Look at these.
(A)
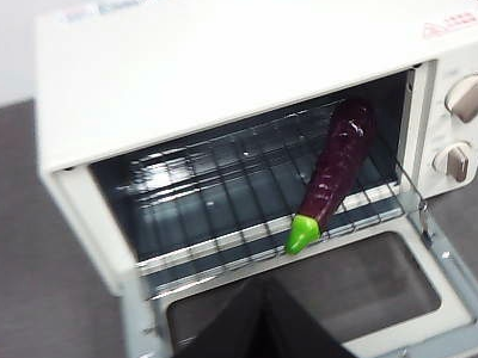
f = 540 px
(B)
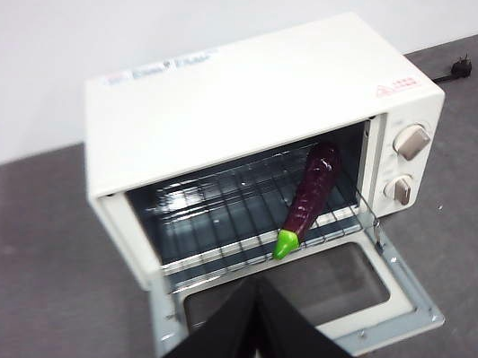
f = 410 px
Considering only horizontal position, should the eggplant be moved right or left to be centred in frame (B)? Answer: left
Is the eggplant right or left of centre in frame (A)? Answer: right
